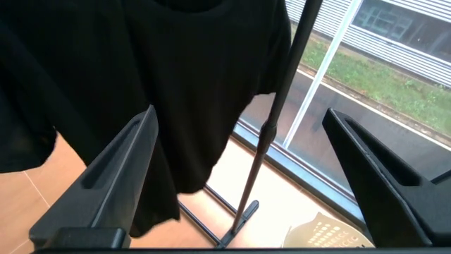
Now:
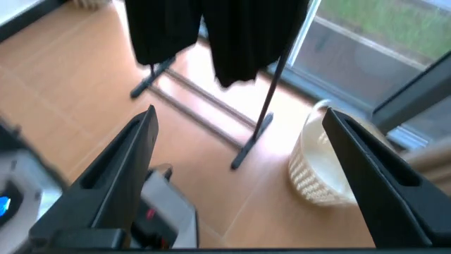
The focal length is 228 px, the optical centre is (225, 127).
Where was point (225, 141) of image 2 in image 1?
[201, 232]
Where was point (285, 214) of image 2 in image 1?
out of view
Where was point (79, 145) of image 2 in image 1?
[36, 219]
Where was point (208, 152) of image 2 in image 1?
[179, 242]
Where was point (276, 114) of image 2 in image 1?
[262, 202]
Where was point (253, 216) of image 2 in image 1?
out of view
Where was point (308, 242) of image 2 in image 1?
out of view
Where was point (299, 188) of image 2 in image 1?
out of view
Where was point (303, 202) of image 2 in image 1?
out of view
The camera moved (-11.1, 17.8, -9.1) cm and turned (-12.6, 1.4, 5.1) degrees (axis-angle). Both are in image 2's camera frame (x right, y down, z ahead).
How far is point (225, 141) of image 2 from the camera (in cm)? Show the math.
Same point in image 1: (201, 232)
Lens distortion: small
Corrected for the turn = (201, 232) rotated by (12.6, -1.4, -5.1) degrees = (204, 178)
Disparity in y = 178 - 141 = 37 px
Pixels from centre = 178 - 127 = 51 px
Depth = (focal length * move down - pixels from centre * move ahead) / disparity = (228 * 17.8 - 51 * (-9.1)) / 37 = (4058.4 - (-464.1)) / 37 = 4522.5 / 37 = 122.2 cm
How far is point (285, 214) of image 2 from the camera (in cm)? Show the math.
Same point in image 1: out of view, so can't triangulate
Estimated depth ~ 110.2 cm
